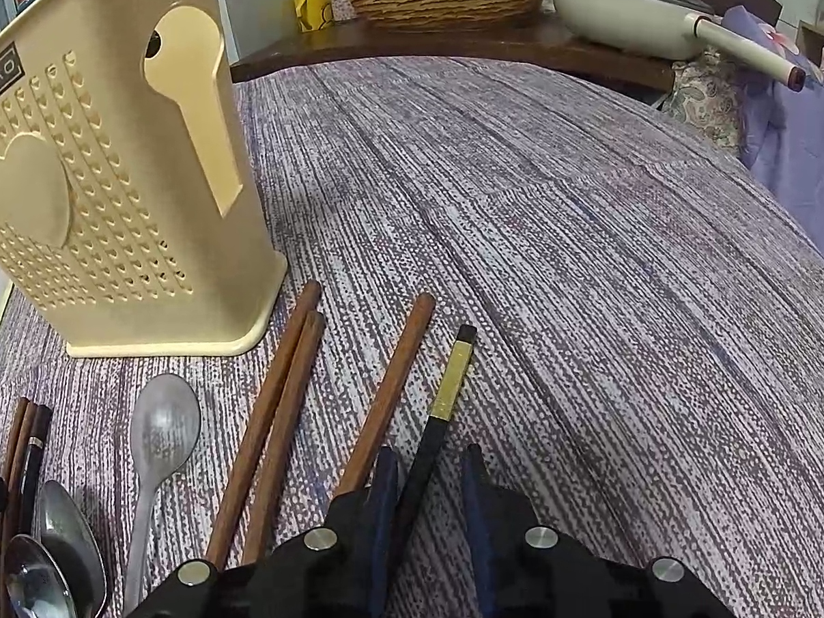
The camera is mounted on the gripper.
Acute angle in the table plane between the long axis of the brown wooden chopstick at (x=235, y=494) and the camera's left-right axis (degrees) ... 80
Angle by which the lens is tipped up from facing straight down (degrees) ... 43
